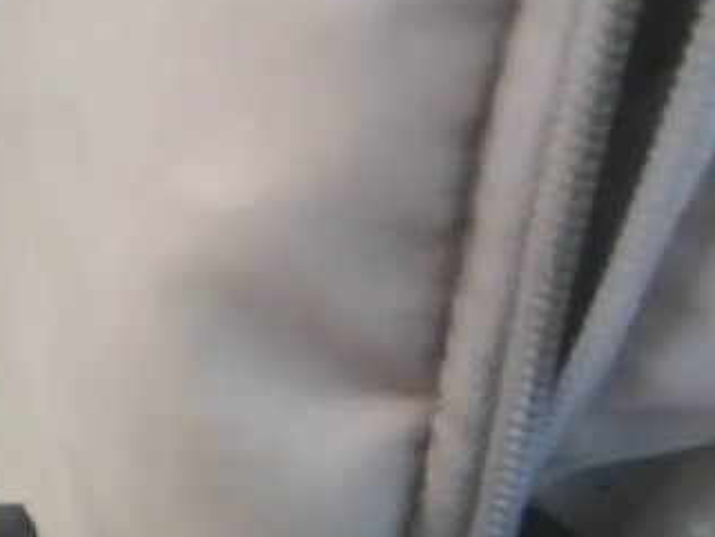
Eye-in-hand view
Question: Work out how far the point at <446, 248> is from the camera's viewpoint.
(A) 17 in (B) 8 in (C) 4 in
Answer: C

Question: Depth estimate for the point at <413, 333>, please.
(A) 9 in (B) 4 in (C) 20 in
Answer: B

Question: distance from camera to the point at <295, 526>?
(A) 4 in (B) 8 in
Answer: A

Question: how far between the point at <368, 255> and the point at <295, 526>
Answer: 1 in.

